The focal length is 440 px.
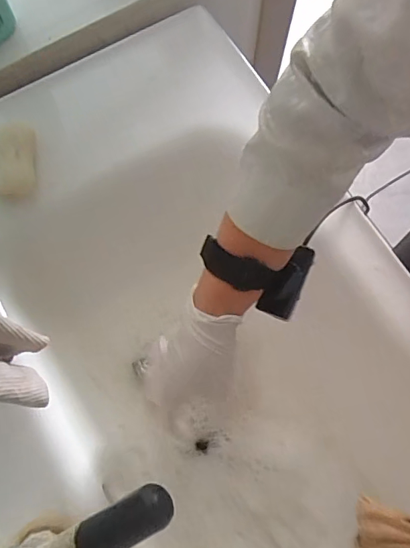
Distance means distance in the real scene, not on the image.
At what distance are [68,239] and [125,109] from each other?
164 millimetres

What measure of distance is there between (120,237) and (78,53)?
0.755 ft

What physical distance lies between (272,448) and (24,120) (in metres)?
0.472

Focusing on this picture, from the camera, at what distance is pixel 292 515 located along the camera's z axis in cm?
49.8

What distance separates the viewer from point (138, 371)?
0.543 meters

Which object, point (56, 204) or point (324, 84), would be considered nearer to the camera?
point (324, 84)

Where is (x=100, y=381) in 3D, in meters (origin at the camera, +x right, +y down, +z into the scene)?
(-0.127, 0.132, 0.535)

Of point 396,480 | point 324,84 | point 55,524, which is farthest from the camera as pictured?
point 396,480

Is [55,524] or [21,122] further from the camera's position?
[21,122]

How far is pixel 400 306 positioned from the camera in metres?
0.465

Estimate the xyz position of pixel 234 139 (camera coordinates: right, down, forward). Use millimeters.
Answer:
(33, -156, 520)

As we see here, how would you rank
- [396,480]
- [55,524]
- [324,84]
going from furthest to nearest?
[396,480] > [55,524] > [324,84]

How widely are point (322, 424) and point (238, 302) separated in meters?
0.245

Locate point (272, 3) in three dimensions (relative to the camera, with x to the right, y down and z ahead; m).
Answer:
(0.096, -0.385, 0.645)

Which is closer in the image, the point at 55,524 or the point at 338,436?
the point at 55,524

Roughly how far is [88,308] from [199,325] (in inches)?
8.36

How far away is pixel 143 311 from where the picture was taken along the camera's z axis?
55.7cm

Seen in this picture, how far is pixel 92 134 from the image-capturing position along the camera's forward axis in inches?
19.86

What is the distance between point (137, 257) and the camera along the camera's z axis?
0.544 metres

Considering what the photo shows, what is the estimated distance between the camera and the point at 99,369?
1.766ft

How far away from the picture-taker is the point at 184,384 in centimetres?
40.9

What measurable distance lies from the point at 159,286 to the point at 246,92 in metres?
0.251

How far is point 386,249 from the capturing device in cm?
45.3
